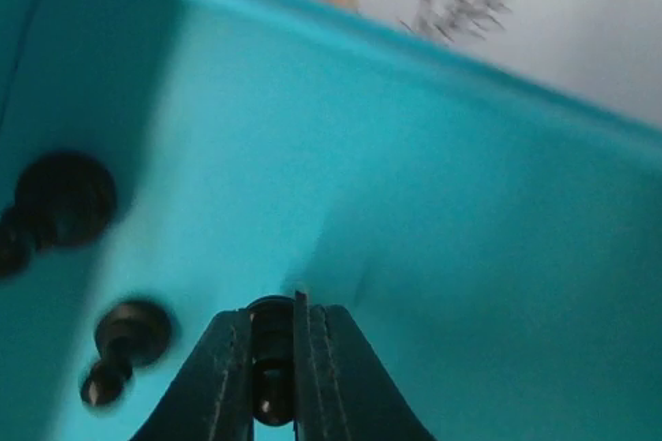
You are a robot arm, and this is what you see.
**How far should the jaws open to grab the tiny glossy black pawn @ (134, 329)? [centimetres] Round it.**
1 centimetre

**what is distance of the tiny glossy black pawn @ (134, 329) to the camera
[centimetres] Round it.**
12 centimetres

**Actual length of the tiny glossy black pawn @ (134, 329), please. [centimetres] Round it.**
2 centimetres

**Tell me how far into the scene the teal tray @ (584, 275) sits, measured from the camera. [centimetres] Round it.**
11 centimetres

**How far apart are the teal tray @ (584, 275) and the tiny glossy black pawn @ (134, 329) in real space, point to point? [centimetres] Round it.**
9 centimetres

